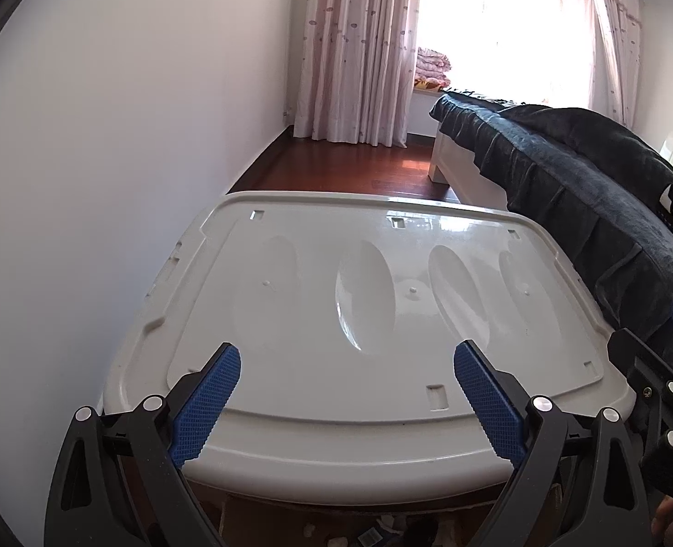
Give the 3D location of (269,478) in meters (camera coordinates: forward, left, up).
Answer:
(0.164, 0.051, -0.151)

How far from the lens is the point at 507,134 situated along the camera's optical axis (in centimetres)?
61.9

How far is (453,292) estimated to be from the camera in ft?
1.081

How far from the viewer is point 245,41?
2.797ft

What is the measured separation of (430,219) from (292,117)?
5.752 feet

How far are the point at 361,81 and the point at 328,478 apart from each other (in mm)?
1972

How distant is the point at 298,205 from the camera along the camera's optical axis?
46.0 centimetres

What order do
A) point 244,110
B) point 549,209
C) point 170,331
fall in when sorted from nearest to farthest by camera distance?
point 170,331 < point 549,209 < point 244,110

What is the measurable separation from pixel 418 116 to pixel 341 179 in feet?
3.198

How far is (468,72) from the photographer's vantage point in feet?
5.262

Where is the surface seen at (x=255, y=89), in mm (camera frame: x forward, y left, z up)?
(1127, 404, 891)

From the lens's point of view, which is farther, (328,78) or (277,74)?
(328,78)

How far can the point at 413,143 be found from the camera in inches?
77.15

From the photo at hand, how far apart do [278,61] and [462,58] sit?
137.6 cm

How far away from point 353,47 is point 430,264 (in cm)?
176.9

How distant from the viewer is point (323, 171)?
1.483 meters

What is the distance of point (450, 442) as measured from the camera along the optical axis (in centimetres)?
19.2

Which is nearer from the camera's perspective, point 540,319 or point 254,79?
point 540,319

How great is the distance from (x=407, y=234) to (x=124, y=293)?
614 mm

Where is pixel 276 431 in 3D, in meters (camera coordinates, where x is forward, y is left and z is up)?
(0.201, 0.050, -0.128)

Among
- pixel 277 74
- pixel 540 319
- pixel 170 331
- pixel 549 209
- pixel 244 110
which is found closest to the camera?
pixel 170 331

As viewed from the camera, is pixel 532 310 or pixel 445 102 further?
pixel 445 102

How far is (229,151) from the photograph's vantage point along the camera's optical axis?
1.015m
